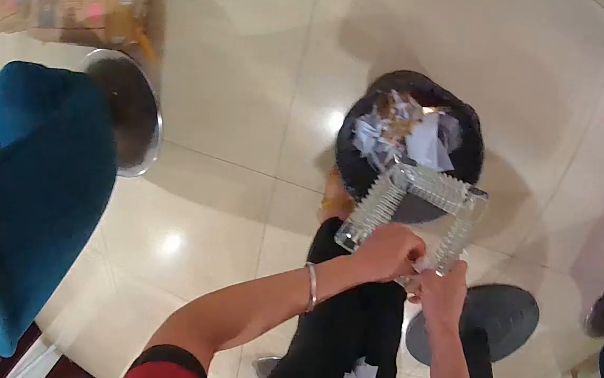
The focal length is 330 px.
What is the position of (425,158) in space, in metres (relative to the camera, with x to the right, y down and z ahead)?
(0.228, -0.055, 0.570)

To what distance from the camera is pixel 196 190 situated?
3.460ft

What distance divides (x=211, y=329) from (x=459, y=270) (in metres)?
0.322

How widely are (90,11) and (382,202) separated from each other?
2.810 feet

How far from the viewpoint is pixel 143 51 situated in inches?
32.94

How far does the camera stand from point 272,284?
35.2 centimetres

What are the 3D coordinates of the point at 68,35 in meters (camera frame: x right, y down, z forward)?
(-0.689, -0.444, 0.694)

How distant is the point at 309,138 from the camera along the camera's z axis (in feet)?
2.805

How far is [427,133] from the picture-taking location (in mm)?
565

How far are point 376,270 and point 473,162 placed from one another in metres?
0.285

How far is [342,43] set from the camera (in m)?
0.715

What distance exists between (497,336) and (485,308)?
0.652 feet

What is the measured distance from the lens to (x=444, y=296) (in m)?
0.362

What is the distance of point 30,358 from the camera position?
7.873 feet

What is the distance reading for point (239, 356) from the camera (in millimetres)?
1488

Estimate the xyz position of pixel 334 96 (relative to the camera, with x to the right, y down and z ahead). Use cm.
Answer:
(7.9, -22.7, 78.0)

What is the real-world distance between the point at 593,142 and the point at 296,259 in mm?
993

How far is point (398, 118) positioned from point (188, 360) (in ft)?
1.709
